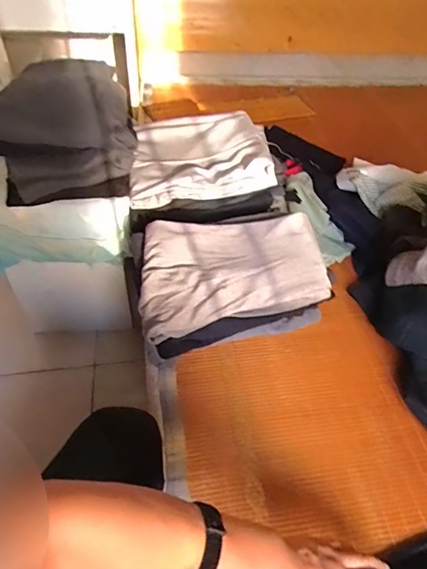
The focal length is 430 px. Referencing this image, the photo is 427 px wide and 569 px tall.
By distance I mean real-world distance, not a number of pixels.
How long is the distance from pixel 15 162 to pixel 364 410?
2.650ft

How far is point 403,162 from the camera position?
5.438 ft

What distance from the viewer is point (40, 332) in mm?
1272

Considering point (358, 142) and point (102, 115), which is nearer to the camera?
point (102, 115)

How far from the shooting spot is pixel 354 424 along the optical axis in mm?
744

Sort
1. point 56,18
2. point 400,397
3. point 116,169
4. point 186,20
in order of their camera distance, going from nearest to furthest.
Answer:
point 400,397 < point 116,169 < point 56,18 < point 186,20

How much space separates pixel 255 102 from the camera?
1547mm

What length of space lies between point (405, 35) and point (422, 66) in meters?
0.185

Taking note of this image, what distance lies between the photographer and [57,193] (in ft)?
3.000

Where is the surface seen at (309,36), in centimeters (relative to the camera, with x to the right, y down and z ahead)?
(37.9, -98.2, 165.2)

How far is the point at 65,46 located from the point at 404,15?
4.445 ft

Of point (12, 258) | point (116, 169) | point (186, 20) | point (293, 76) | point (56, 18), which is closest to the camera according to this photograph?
point (116, 169)

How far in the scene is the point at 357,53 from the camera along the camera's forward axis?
5.908 ft

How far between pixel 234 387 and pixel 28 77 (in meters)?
0.738

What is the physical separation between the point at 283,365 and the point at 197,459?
0.776 ft

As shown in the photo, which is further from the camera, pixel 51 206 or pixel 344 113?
pixel 344 113

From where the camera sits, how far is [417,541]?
613 millimetres

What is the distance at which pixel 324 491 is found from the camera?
0.665 meters

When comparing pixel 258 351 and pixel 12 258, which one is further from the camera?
pixel 12 258

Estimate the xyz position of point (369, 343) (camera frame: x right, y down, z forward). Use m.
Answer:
(0.313, 0.119, 0.849)

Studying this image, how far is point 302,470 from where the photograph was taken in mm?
689

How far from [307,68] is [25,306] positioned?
1.414 meters

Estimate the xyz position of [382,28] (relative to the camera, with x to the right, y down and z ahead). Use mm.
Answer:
(707, -1070, 1736)
